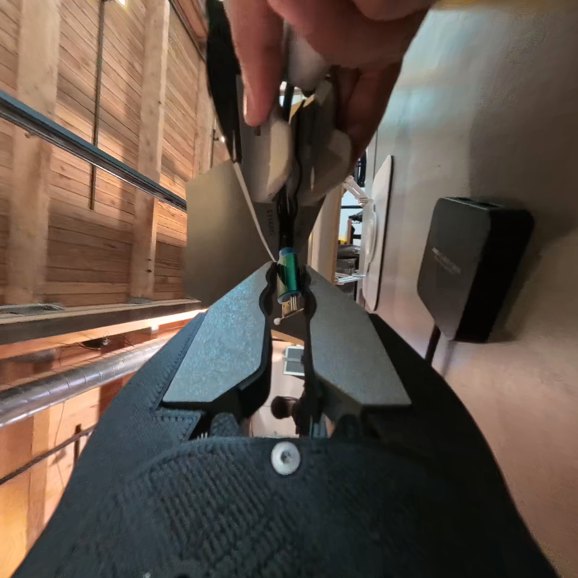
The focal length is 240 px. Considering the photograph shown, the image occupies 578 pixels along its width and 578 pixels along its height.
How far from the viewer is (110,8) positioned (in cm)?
270.4

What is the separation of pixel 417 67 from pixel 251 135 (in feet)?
0.76

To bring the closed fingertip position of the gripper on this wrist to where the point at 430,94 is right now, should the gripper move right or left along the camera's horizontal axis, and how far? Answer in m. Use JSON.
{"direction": "right", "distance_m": 0.117}

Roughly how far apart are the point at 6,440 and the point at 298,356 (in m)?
2.46

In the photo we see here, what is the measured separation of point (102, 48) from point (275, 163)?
13.598 feet

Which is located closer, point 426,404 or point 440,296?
point 426,404

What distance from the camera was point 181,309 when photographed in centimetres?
335.4

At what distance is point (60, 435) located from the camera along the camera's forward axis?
97.33 inches

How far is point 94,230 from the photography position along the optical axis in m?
2.71

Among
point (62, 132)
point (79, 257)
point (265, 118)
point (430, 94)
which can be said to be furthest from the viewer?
point (79, 257)

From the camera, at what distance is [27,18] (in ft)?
6.46

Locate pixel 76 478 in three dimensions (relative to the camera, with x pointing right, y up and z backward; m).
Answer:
(-0.044, -0.039, -0.050)

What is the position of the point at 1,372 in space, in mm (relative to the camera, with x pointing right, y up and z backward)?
(-2304, -667, -1942)

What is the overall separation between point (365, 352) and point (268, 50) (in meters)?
0.12

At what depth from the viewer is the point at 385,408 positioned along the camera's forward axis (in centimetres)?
6.3

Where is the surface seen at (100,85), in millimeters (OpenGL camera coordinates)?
(-2041, 2200, -2620)

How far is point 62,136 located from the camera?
1.94 meters

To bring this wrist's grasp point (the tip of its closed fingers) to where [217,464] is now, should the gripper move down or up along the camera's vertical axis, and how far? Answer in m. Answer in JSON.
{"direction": "down", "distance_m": 0.050}

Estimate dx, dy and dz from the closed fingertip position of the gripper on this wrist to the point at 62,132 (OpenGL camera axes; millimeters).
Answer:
(-1785, 1220, -1759)

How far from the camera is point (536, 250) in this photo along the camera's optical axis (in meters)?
0.09

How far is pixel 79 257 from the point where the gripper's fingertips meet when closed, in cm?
328.3

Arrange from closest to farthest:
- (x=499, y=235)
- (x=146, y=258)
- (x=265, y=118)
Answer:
(x=499, y=235)
(x=265, y=118)
(x=146, y=258)

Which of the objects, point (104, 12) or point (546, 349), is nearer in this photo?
point (546, 349)

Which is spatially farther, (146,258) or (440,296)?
(146,258)

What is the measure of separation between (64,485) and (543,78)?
408.4 cm

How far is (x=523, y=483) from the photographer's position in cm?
8.3

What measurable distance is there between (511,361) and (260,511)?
4.07 inches
